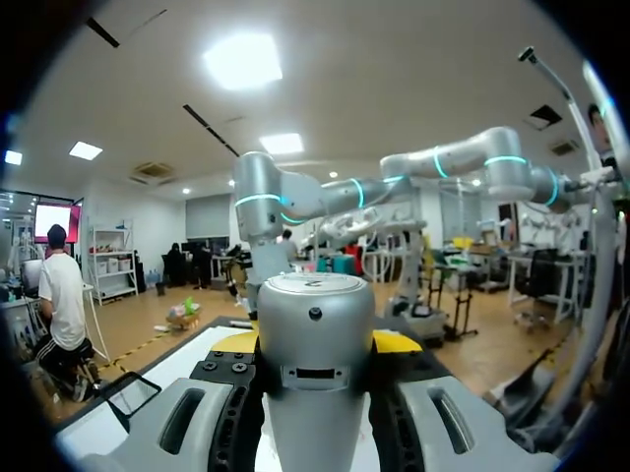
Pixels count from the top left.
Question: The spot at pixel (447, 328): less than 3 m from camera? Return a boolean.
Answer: true

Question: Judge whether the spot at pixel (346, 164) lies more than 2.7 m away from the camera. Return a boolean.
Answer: true

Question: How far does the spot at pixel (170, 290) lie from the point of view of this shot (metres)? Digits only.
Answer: 3.88

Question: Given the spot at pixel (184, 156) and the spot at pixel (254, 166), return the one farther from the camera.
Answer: spot at pixel (184, 156)

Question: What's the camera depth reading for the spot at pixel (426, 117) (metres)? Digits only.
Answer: 2.15

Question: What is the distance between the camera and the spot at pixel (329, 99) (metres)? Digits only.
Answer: 1.98

